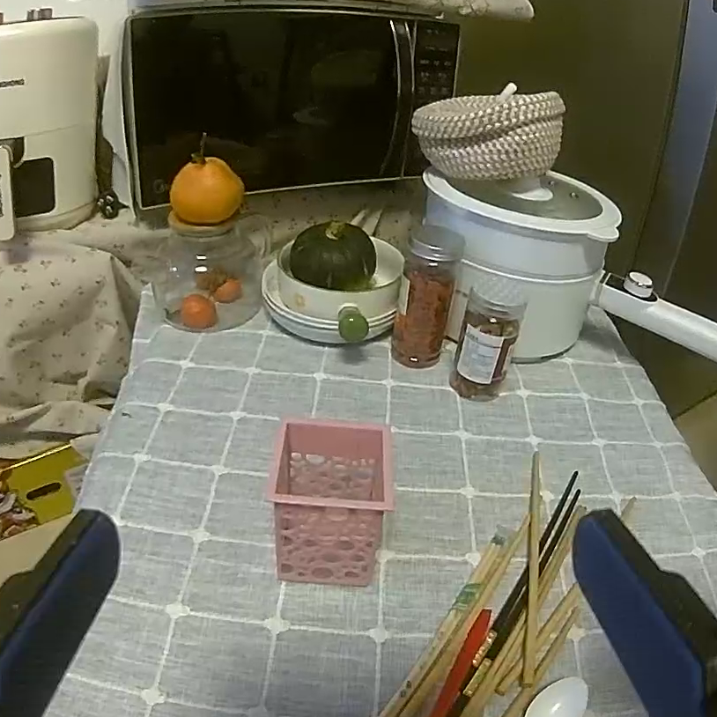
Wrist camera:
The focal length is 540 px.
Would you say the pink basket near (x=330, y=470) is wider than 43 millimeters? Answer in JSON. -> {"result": true}
